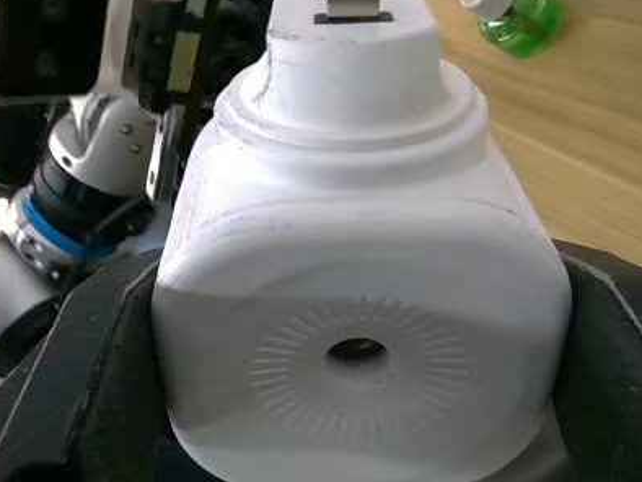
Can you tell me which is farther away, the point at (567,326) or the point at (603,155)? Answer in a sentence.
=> The point at (603,155) is further away.
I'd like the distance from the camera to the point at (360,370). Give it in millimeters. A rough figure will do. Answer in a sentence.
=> It's roughly 89 mm from the lens.
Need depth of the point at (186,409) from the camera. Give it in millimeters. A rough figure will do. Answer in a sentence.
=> Its depth is about 90 mm.
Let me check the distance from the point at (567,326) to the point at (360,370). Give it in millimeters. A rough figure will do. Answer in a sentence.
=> It's about 28 mm.
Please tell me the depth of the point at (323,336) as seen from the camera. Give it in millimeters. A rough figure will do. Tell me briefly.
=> Estimated at 84 mm.
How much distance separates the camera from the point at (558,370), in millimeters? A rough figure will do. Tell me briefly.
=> 92 mm from the camera.
